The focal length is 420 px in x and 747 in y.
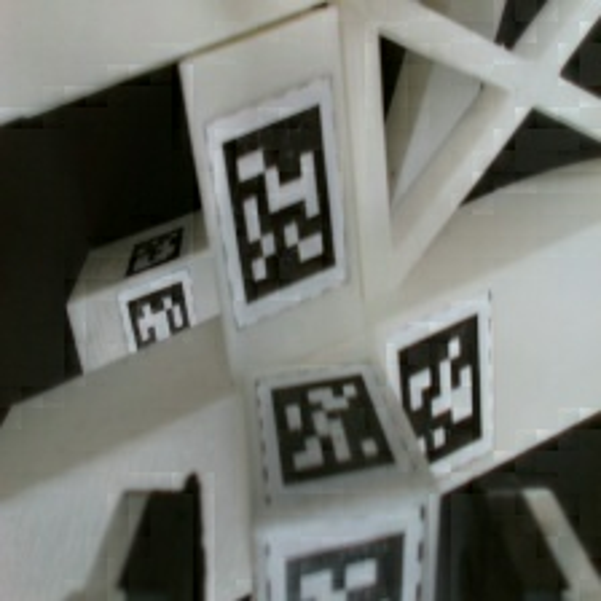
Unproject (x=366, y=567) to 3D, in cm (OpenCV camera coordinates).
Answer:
(1.0, 2.6, 7.1)

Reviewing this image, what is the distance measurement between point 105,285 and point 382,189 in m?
0.11

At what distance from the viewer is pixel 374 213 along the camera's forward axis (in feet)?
0.33

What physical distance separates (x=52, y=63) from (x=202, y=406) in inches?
1.84

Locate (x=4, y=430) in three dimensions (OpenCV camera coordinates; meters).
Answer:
(-0.074, 0.019, 0.104)

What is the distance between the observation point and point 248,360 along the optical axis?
93mm

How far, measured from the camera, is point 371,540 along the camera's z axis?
71mm

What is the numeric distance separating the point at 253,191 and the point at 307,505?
38 mm

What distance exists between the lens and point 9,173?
0.554ft

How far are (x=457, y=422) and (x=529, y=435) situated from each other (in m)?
0.02

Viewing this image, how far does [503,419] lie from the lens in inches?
4.24

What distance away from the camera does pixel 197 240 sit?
0.552ft

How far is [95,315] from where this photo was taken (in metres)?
0.16

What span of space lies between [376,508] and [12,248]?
0.562ft

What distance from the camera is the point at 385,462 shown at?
0.08 metres

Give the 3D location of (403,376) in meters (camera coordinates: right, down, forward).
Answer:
(0.023, 0.011, 0.100)

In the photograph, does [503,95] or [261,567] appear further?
[503,95]

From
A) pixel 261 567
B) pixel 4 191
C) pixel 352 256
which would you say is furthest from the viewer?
pixel 4 191

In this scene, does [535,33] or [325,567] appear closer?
[325,567]

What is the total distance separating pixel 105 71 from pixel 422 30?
0.07 meters

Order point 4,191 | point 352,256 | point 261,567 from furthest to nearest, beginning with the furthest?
point 4,191 > point 352,256 > point 261,567

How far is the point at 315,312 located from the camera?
9.4cm

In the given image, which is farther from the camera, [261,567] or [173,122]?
[173,122]
